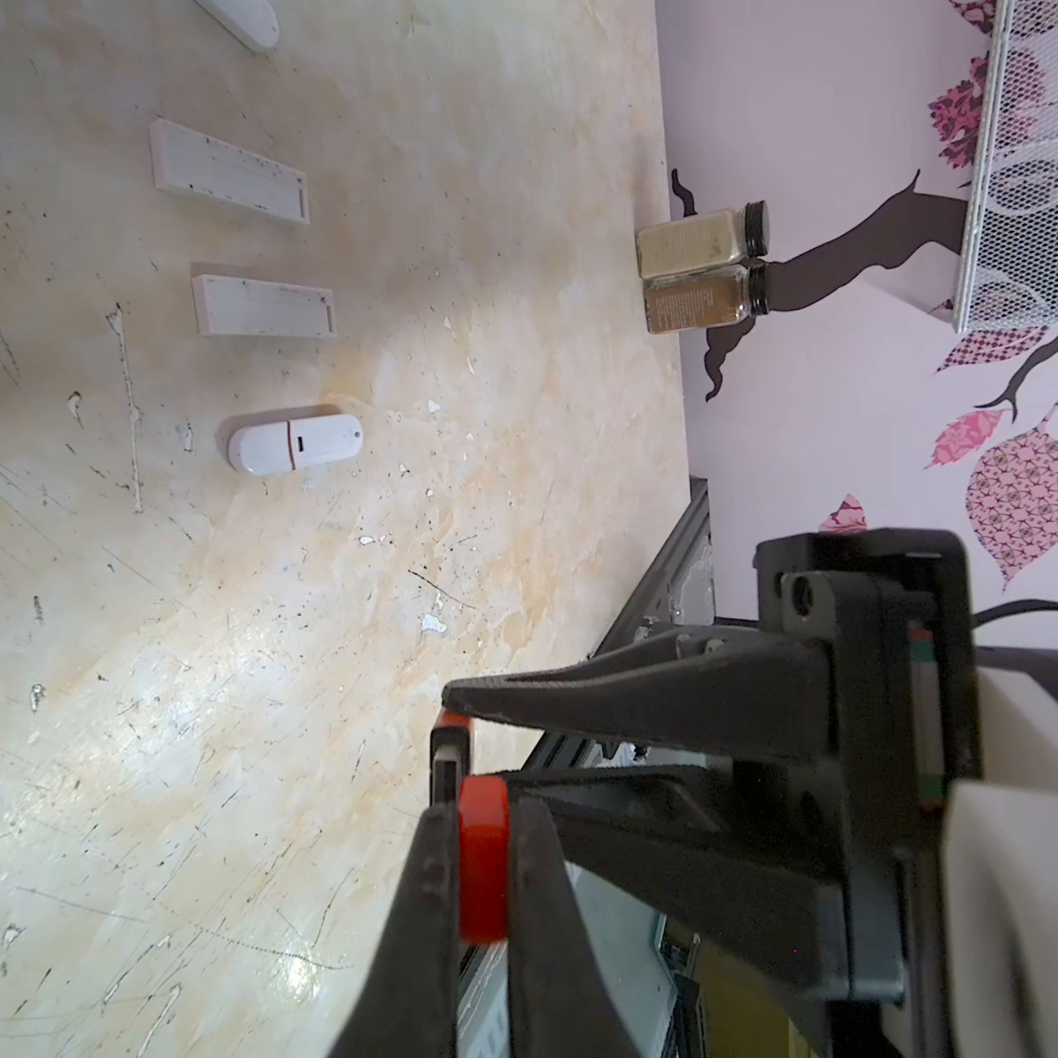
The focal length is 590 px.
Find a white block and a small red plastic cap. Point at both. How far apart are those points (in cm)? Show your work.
White block: pixel (205, 167), depth ≈ 19.1 cm
Small red plastic cap: pixel (481, 806), depth ≈ 9.0 cm
Difference across the image ≈ 17.0 cm
Depth difference = 19.1 − 9.0 = 10.1 cm
Distance = √(difference across the image² + depth difference²) = √(17.0² + 10.1²) = 19.8 cm
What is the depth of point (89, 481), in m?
0.171
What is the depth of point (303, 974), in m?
0.243
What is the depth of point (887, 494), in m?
0.695
